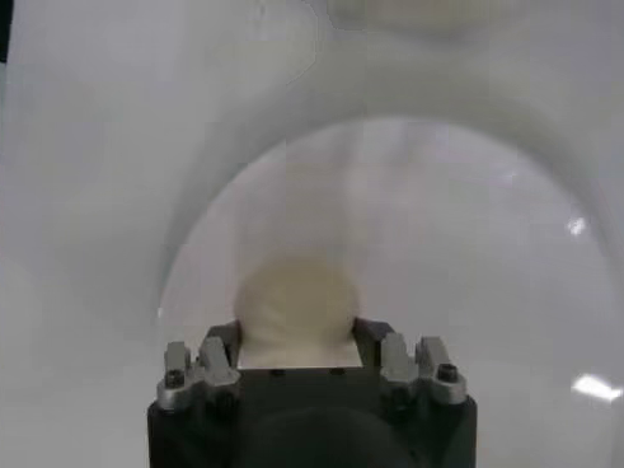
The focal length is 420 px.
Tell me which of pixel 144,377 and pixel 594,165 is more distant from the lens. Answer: pixel 594,165
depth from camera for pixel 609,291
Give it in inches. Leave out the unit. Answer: 12.9
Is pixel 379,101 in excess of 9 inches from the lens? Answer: yes
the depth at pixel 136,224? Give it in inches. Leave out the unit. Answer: 11.2
